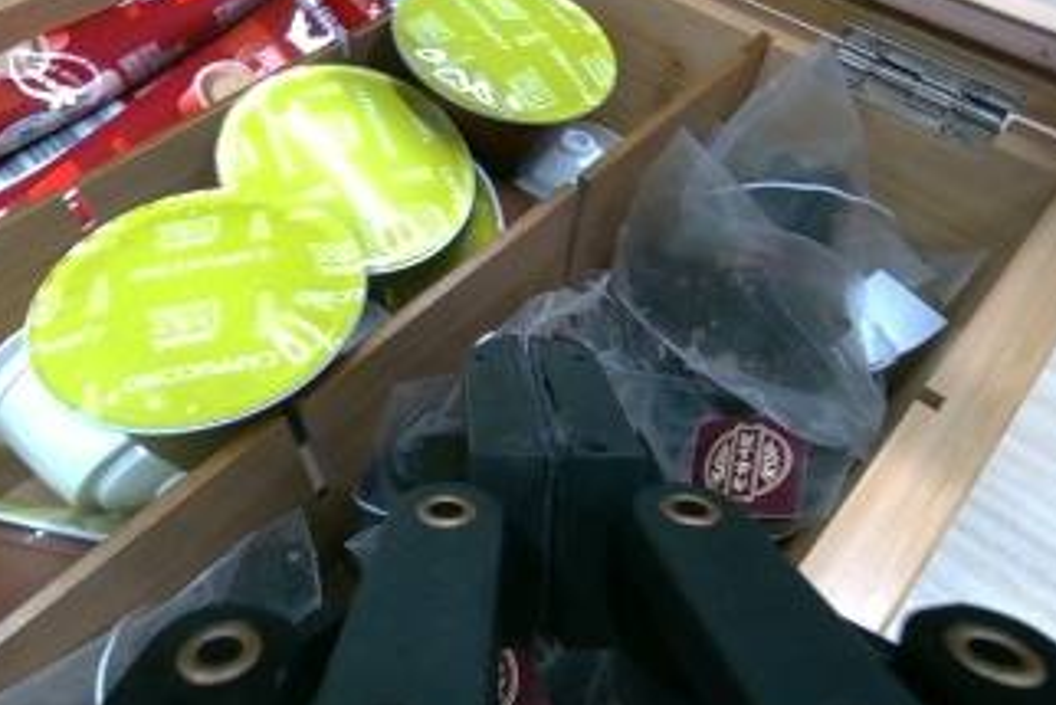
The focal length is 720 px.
How much is the width of the lid at pixel (x=195, y=309)?
A: 9.9cm
B: 5.2cm
Answer:
B
